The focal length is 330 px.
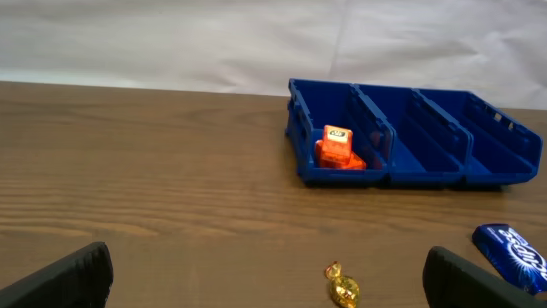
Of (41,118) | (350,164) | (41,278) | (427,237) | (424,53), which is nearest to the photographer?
(41,278)

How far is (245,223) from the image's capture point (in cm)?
33.6

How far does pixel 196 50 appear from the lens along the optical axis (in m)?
0.553

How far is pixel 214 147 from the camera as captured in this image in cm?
44.7

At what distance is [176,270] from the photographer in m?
0.279

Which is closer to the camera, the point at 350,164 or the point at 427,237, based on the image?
the point at 427,237

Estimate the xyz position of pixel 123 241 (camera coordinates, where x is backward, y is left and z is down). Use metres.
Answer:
(-0.297, 0.140, 0.081)

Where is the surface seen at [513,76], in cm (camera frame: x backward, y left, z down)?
(-66.2, -48.2, -15.6)

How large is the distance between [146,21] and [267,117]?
0.836ft

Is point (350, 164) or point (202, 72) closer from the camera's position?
point (350, 164)

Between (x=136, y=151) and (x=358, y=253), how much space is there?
29.7 centimetres

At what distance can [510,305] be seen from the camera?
2.52 inches

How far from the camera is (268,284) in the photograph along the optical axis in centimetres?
28.0

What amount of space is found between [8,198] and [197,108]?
288mm

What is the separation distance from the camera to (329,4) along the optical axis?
0.535 meters

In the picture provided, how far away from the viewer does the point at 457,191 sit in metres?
0.430

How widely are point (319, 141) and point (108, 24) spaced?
1.304 ft
